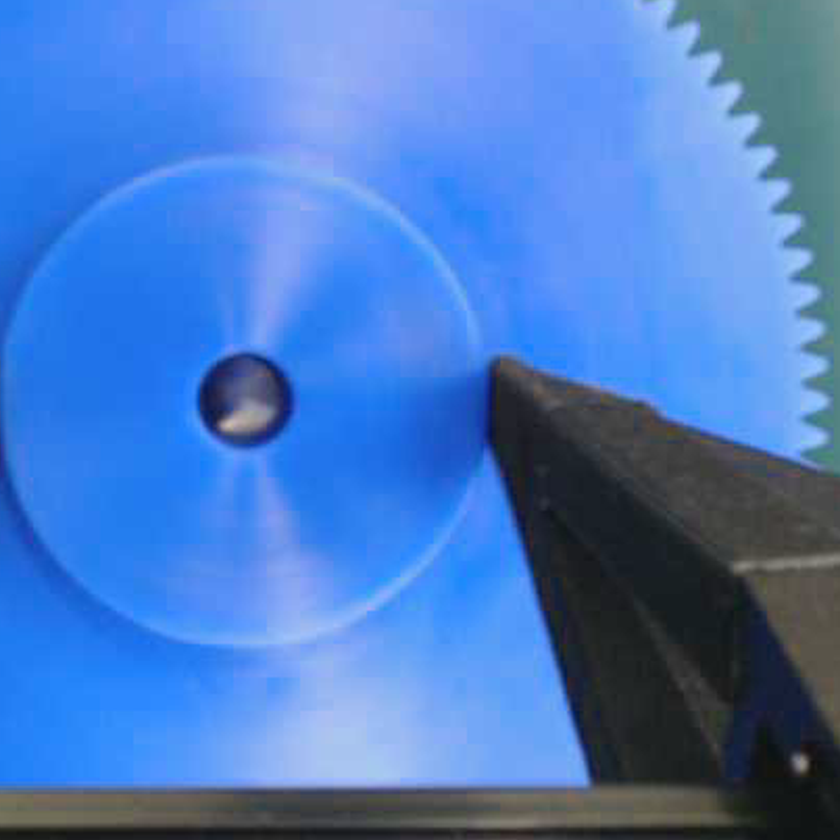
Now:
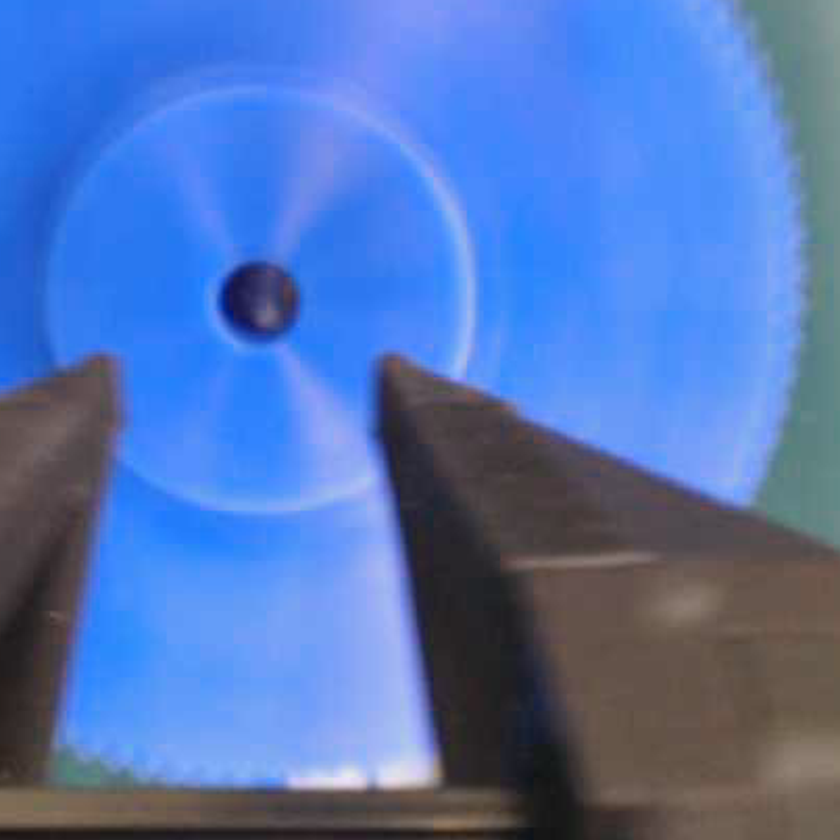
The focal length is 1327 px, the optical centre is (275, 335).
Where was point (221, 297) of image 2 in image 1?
[200, 397]
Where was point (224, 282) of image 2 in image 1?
[203, 380]
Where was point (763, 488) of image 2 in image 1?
hidden
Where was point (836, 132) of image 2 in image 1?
out of view
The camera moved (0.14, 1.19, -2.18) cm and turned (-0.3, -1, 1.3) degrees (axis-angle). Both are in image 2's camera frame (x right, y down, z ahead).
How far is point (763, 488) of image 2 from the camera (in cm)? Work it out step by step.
Same point in image 1: hidden, so can't triangulate
Depth by eye ≈ 26.5 cm
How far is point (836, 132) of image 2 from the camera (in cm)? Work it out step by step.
Same point in image 1: out of view, so can't triangulate
Depth by eye ≈ 26.5 cm
